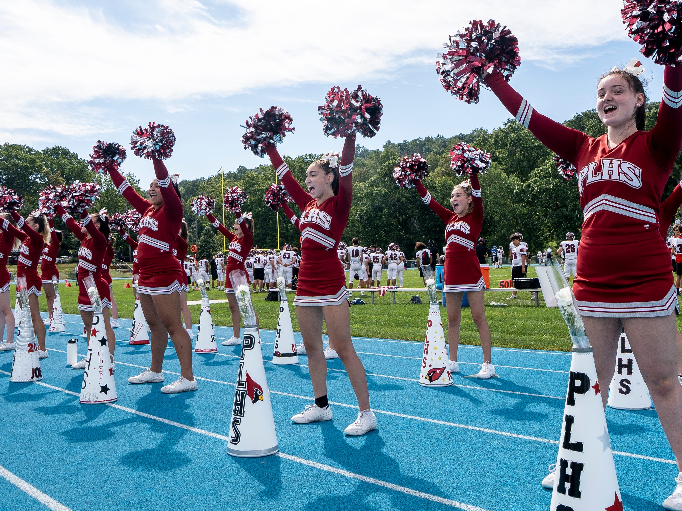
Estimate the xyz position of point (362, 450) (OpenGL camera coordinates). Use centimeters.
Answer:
(17, -157, -455)

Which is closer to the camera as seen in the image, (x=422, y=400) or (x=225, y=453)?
(x=225, y=453)

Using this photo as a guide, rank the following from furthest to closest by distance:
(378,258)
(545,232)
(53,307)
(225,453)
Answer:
(545,232) → (378,258) → (53,307) → (225,453)

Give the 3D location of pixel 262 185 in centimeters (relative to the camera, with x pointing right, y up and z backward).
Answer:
(-1087, 966, -7855)

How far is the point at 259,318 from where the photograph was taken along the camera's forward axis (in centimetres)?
1552

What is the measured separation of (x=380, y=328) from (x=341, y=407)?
6.78m

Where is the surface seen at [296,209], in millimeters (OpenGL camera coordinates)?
(-5290, 5399, -67310)

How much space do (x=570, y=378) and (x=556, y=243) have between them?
54905 mm

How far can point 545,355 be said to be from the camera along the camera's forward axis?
8.84 meters

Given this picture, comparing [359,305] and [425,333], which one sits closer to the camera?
[425,333]

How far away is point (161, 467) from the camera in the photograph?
4.32 meters

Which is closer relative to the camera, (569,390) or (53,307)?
(569,390)

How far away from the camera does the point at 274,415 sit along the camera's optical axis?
576cm

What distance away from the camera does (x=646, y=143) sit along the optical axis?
3205 millimetres

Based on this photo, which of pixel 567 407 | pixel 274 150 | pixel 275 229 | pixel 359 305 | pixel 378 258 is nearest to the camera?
pixel 567 407

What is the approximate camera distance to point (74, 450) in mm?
4779

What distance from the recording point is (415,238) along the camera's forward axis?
63.5 meters

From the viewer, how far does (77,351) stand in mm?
9216

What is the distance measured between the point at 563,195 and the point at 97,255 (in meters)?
52.0

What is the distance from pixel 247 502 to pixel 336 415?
2130 mm

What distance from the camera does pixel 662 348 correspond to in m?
3.12

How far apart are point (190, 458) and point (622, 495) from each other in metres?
3.11

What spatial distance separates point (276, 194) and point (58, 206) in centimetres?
325
